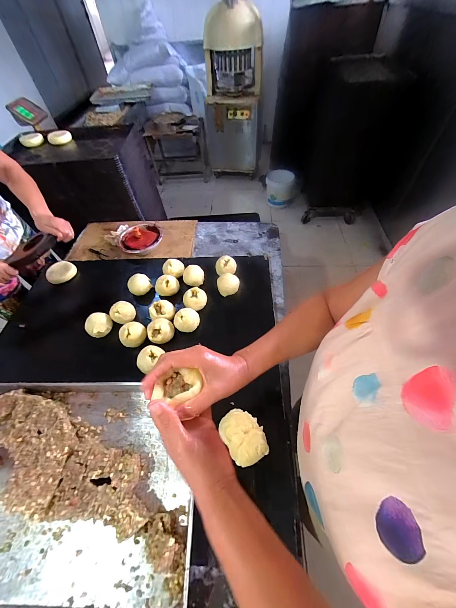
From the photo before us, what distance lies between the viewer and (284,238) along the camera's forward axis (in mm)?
2081

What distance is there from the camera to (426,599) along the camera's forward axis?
0.486 ft

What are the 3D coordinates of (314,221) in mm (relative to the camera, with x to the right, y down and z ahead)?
(784, -751, 2119)

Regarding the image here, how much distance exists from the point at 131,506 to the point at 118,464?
0.272 ft

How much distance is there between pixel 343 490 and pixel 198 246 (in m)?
0.923

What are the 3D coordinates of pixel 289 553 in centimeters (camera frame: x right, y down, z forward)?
(6.3, 25.6, 24.0)

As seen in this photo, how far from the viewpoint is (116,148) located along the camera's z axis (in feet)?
3.350

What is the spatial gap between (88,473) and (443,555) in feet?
1.926

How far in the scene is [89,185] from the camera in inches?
39.36

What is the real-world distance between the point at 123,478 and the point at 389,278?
0.600 meters

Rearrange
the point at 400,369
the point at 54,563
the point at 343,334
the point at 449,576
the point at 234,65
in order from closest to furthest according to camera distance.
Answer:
the point at 449,576, the point at 400,369, the point at 343,334, the point at 54,563, the point at 234,65

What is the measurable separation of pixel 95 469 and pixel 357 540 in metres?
0.516

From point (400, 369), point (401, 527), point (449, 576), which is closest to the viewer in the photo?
point (449, 576)

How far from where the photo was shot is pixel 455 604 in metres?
0.133

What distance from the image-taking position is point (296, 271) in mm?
1836

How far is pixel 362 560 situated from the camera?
0.189 meters

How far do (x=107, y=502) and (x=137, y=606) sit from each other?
172 mm

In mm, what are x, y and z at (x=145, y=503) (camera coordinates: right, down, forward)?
(-175, 421, 494)

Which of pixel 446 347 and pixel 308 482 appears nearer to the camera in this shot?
pixel 446 347

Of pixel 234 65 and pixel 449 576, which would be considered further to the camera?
pixel 234 65

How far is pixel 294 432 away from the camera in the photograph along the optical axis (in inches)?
22.60

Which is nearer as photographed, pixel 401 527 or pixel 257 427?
pixel 401 527

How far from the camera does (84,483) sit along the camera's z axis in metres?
0.484
